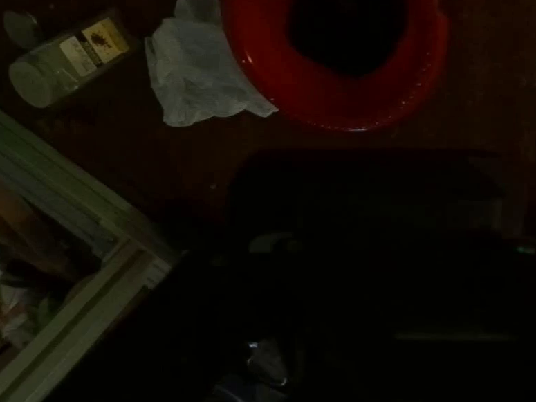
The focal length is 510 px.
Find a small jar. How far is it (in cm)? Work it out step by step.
Position in the image: (73, 58)
Opposite edges: (17, 91), (123, 28)
Apparent span = sqrt((123 - 17)^2 + (91 - 28)^2) = 123 px
Actual span: about 10.1 cm
Distance = focal length * actual span / apparent span = 510 * 10.1 / 123 = 41.9 cm
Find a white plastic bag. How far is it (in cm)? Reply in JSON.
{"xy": [202, 88], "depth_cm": 44.8}
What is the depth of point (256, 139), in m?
0.47
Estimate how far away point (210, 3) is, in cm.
39.3
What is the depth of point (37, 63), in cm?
38.1
